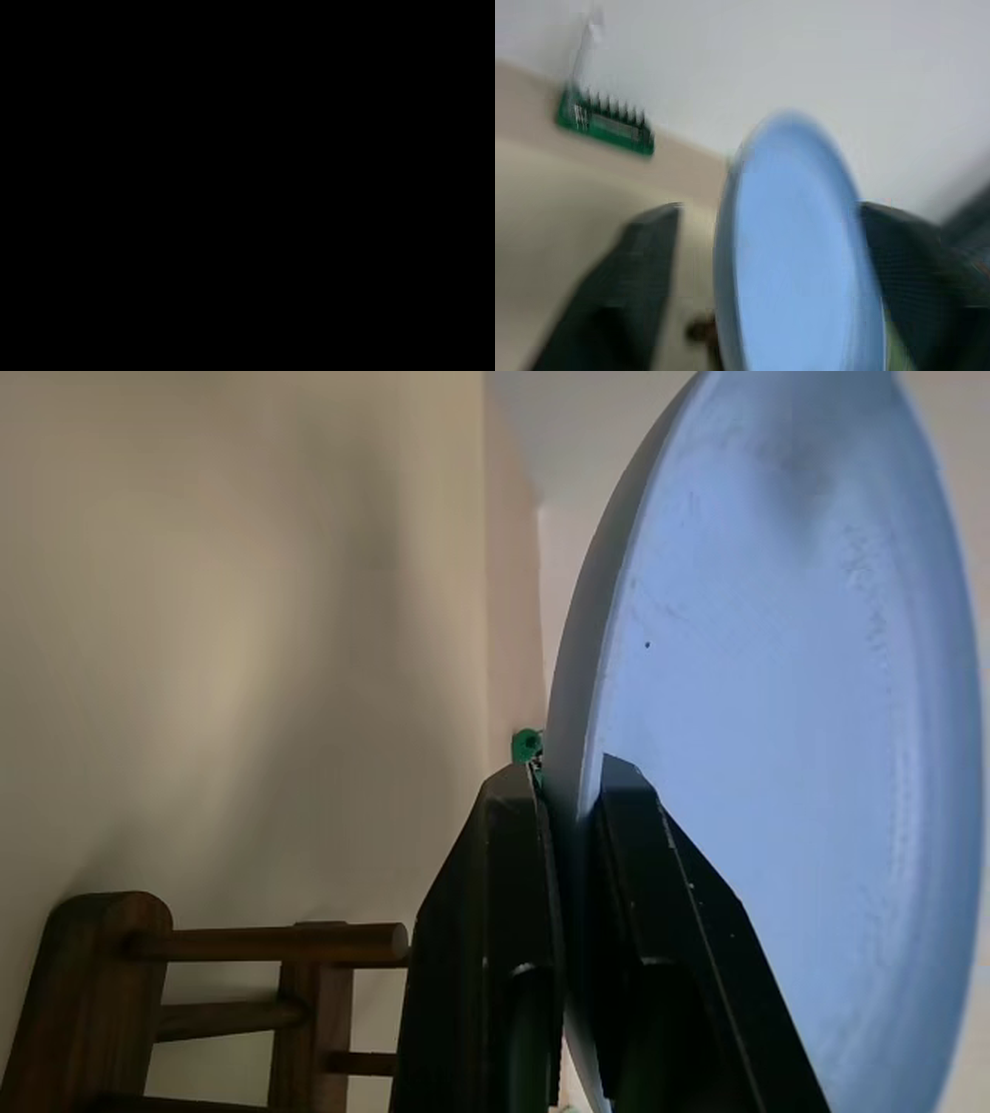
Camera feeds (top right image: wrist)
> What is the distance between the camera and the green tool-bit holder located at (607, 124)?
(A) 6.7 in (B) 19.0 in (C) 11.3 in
B
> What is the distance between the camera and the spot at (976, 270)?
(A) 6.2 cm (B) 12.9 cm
A
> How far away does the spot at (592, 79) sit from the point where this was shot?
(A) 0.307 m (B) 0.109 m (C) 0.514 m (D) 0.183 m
C
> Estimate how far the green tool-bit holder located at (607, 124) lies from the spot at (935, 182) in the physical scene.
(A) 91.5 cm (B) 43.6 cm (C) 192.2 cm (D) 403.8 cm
A
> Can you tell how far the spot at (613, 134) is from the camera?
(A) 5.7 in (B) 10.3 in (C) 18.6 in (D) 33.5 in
C
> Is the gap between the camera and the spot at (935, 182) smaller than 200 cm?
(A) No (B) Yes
B
